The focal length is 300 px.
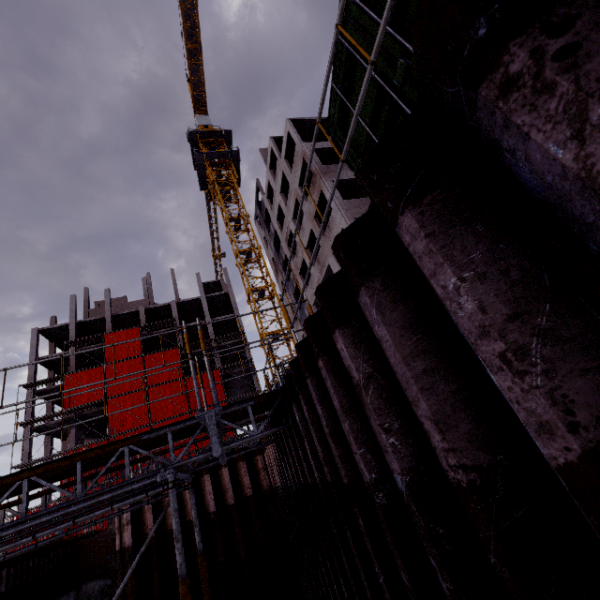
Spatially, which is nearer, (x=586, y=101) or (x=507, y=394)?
(x=586, y=101)

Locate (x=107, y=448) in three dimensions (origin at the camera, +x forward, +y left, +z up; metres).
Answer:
(3.56, 2.29, -1.76)

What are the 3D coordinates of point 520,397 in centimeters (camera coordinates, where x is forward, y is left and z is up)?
(84, -62, -28)

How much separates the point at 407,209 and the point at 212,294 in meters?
44.3

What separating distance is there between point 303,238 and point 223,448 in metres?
25.9

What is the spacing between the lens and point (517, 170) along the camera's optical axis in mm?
822

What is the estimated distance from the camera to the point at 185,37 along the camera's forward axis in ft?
120

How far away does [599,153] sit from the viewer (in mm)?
583

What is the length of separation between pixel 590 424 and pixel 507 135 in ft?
2.44

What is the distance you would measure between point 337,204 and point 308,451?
65.4 ft

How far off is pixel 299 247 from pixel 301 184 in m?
5.96

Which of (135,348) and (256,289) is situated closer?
(256,289)

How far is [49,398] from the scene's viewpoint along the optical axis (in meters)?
35.7

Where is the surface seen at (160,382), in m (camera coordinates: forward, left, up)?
(33.91, 15.73, -9.27)

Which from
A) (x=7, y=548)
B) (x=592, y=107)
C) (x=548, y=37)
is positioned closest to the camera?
(x=592, y=107)

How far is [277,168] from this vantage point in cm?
3098

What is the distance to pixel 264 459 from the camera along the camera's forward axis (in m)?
8.72

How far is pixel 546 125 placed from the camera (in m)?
0.65

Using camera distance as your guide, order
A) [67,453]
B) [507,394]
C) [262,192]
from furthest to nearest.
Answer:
[262,192] → [67,453] → [507,394]

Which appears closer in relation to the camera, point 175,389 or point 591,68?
point 591,68

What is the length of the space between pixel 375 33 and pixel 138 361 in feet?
127

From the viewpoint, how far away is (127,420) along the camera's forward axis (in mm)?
31406

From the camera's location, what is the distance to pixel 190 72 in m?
39.8
